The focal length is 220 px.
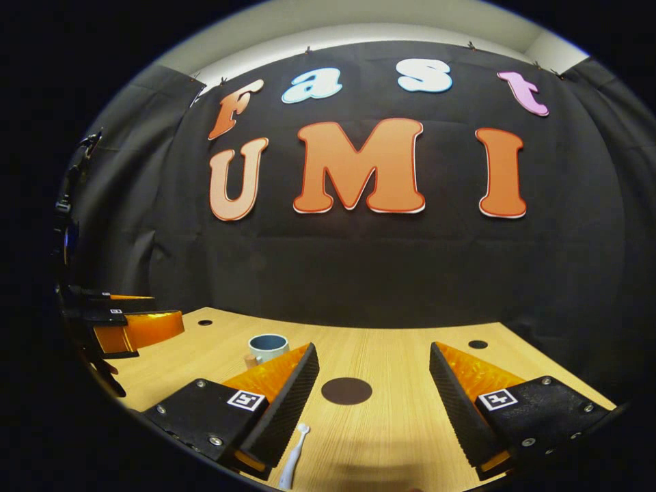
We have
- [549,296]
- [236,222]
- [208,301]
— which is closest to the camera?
[549,296]

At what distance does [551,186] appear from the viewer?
348 millimetres

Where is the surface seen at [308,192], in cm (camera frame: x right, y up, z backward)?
(-6.0, 17.2, -60.7)

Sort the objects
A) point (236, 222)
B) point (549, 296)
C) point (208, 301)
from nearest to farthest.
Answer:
point (549, 296)
point (236, 222)
point (208, 301)

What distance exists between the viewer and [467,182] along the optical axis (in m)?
0.453

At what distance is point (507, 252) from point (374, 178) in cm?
42.7

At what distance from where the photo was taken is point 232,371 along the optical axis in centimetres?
36.6

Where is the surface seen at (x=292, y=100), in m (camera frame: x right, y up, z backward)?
(-0.166, 0.591, -0.619)

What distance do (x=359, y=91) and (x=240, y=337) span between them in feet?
3.004

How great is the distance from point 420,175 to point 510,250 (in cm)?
33.7

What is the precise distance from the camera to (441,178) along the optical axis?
0.476 m

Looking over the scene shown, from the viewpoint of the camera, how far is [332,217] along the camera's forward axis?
23.37 inches

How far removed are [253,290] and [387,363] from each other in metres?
0.517

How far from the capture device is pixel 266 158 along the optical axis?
653mm

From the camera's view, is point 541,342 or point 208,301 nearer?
point 541,342

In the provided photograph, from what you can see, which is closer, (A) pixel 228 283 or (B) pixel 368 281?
(B) pixel 368 281

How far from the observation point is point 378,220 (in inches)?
21.67

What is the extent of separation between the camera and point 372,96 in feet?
1.710

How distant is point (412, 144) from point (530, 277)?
0.547 m

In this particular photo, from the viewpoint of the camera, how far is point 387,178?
1.718ft

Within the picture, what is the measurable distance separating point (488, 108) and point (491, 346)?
769 millimetres

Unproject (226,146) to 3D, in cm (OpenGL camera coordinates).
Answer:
(-43.0, 44.3, -72.3)
